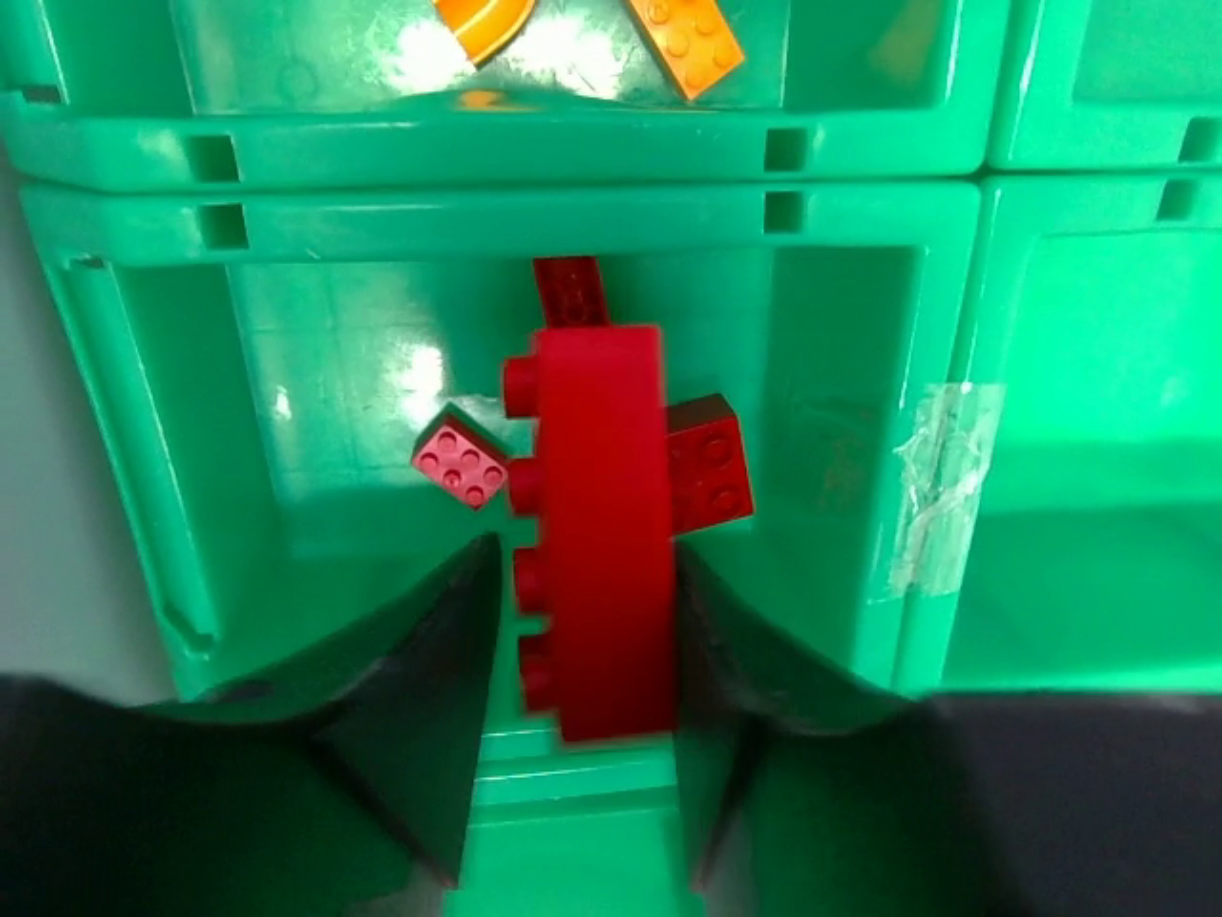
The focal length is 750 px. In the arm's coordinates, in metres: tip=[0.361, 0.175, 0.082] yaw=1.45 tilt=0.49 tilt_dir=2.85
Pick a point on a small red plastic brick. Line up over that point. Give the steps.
Small red plastic brick: pixel (711, 486)
Where the gripper would land: (578, 551)
Error right in the picture ≈ 0.040 m
Error up in the picture ≈ -0.013 m, ignoring height (the point only appears above the landing spot because of the viewpoint)
Picture right, in the arm's axes = (cos(yaw), sin(yaw)) = (cos(1.45), sin(1.45)) = (0.121, 0.993)
Picture up, in the arm's axes = (-sin(yaw), cos(yaw)) = (-0.993, 0.121)
Move = error right × picture right + error up × picture up = 0.040 × (0.121, 0.993) + (-0.013) × (-0.993, 0.121) = (0.018, 0.038) m
Target = tip + move = (0.361, 0.175) + (0.018, 0.038) = (0.379, 0.213) m
Length of the move = √(0.018² + 0.038²) = 0.042 m
Lined up before moving (within 0.02 m)? 0.042 ≥ 0.02, so no
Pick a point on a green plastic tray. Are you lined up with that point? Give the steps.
Green plastic tray: pixel (125, 94)
Where the gripper would land: (578, 551)
Error right in the picture ≈ -0.089 m
Error up in the picture ≈ 0.084 m
Picture right, in the arm's axes = (cos(yaw), sin(yaw)) = (cos(1.45), sin(1.45)) = (0.121, 0.993)
Picture up, in the arm's axes = (-sin(yaw), cos(yaw)) = (-0.993, 0.121)
Move = error right × picture right + error up × picture up = -0.089 × (0.121, 0.993) + 0.084 × (-0.993, 0.121) = (-0.094, -0.078) m
Target = tip + move = (0.361, 0.175) + (-0.094, -0.078) = (0.267, 0.097) m
Length of the move = √((-0.094)² + (-0.078)²) = 0.122 m
Lined up (within 0.02 m)? 0.122 ≥ 0.02, so no
